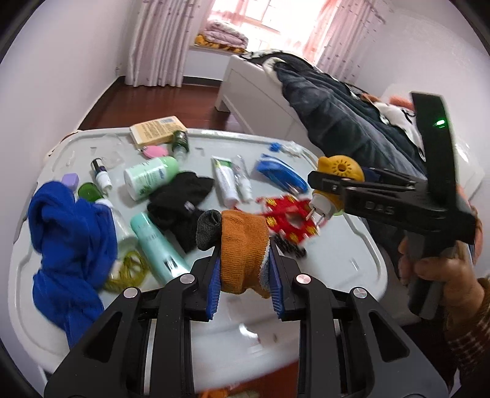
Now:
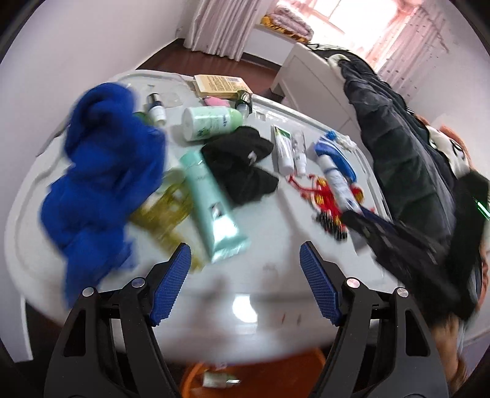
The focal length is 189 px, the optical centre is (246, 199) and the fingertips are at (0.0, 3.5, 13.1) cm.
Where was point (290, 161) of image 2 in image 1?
[233, 192]
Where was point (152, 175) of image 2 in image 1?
[109, 249]
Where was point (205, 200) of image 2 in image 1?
[159, 256]
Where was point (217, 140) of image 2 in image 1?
[157, 197]
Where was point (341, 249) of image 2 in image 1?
[303, 265]
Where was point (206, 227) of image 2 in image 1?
[166, 280]
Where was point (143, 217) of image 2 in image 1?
[114, 283]
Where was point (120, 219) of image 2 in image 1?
[94, 296]
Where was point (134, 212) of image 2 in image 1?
[105, 282]
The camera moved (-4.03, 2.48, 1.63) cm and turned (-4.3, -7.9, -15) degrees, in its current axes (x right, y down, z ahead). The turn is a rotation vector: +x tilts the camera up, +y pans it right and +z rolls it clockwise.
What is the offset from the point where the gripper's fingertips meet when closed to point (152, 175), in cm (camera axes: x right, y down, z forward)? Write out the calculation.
In image 1: (109, 249)
Lens distortion: too large to triangulate
Estimated depth ≈ 14.9 cm
Right of the camera ≈ -8.1 cm
Down from the camera ≈ -2.1 cm
Offset = (right, down, depth) − fingertips = (-8.1, -2.1, 14.9) − (0.0, 3.5, 13.1) = (-8.1, -5.6, 1.8) cm
Is that point where the fingertips would close? no
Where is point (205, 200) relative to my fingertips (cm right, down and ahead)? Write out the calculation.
In image 1: (159, 256)
Lens distortion: too large to triangulate
Estimated depth ≈ 18.3 cm
Right of the camera = (x − centre x) × depth ÷ focal length = (205 − 246) × 18.3 ÷ 189 = -4.0 cm
Down from the camera = (y − centre y) × depth ÷ focal length = (200 − 199) × 18.3 ÷ 189 = 0.1 cm
Offset = (right, down, depth) − fingertips = (-4.0, 0.1, 18.3) − (0.0, 3.5, 13.1) = (-4.0, -3.4, 5.2) cm
Is that point where the fingertips would close? no
